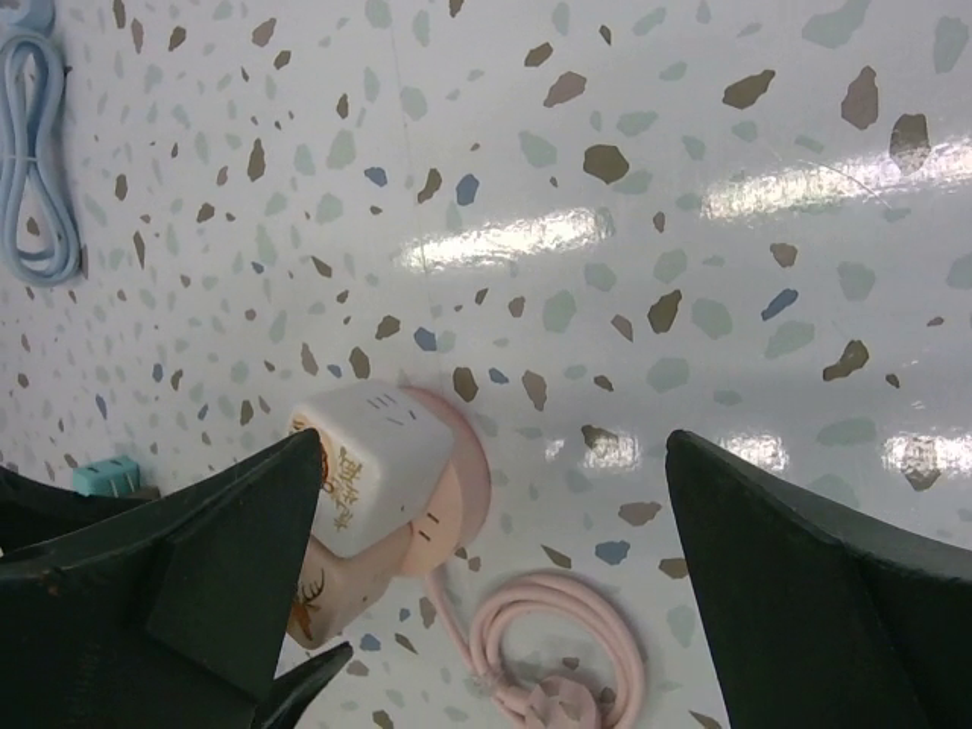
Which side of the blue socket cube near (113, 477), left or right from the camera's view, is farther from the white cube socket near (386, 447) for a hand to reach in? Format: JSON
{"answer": "left"}

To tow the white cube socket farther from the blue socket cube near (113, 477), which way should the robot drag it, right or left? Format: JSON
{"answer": "right"}

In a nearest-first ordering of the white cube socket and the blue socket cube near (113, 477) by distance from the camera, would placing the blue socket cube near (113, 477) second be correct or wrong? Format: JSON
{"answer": "correct"}

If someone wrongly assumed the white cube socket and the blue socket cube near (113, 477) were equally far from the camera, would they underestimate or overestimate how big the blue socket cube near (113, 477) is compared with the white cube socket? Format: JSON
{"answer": "underestimate"}

